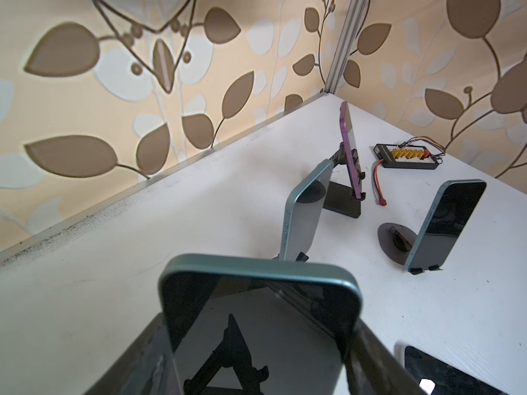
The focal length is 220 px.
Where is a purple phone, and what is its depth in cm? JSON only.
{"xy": [344, 113], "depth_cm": 32.8}
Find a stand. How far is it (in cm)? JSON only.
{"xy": [342, 201], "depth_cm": 44.6}
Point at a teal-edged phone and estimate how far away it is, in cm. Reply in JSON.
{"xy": [304, 203], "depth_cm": 20.3}
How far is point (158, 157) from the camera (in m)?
0.45
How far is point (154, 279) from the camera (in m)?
0.32
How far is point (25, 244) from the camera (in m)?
0.35
